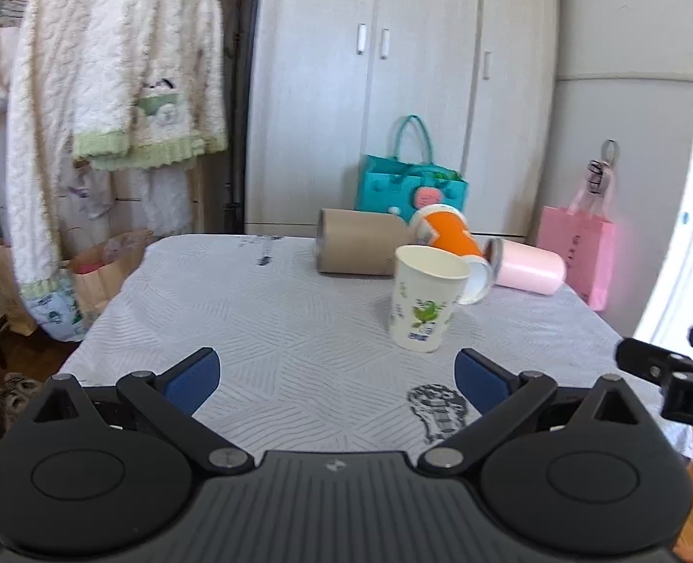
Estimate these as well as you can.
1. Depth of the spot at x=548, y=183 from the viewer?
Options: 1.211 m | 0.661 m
1.211 m
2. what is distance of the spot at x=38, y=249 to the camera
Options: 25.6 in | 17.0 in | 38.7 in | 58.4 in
25.6 in
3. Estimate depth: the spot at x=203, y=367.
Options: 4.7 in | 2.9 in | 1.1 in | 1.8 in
4.7 in
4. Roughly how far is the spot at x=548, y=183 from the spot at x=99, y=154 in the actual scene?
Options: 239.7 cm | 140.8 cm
140.8 cm
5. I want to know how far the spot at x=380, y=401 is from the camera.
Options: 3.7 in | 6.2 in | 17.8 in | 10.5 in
10.5 in
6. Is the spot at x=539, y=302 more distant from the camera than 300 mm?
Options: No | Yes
Yes
